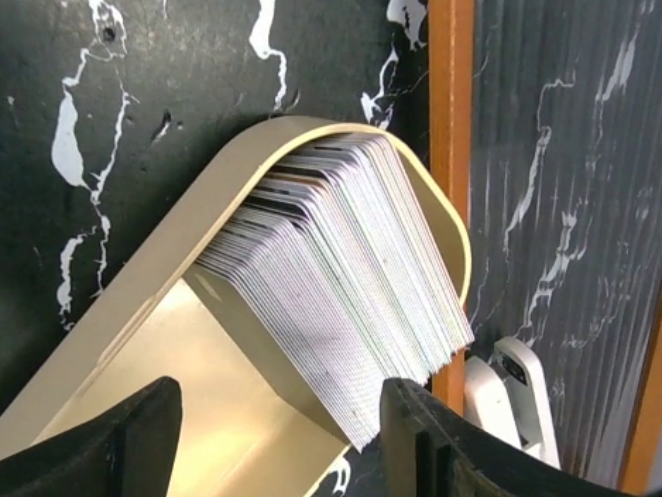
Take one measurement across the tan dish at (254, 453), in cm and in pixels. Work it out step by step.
Physical size ~ 10.0 cm
Opposite edges: (127, 264), (345, 444)
Size in the image = sqrt((345 - 127)**2 + (444 - 264)**2) = 283 px
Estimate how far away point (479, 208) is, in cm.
25.0
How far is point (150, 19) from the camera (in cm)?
16.2
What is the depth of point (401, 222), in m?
0.161
